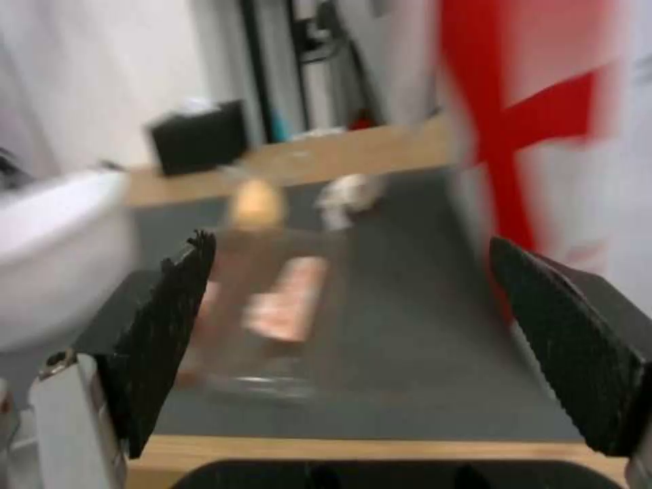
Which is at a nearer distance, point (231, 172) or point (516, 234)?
point (516, 234)

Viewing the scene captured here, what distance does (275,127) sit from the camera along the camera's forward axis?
3.303 feet

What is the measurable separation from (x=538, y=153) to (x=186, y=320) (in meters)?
0.204

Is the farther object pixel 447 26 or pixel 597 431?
pixel 447 26

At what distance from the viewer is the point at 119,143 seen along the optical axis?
36.18 inches

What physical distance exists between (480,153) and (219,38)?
85.4 centimetres

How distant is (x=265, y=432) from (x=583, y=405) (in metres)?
0.221

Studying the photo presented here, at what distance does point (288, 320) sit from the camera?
32.3cm

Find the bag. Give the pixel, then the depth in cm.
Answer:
(530,115), 19.5 cm

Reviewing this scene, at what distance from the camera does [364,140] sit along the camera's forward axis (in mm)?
727

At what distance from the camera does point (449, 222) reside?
41.3 cm

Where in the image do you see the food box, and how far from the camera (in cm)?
[272,312], 33.2 cm

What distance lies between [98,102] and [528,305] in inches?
42.43

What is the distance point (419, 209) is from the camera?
450mm

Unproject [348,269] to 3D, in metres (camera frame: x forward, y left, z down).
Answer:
(0.383, -0.025, 0.023)

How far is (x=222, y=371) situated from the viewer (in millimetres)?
308

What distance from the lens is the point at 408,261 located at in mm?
374

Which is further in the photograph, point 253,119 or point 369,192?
point 253,119

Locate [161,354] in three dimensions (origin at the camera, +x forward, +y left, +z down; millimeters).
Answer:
(87, 43, 22)
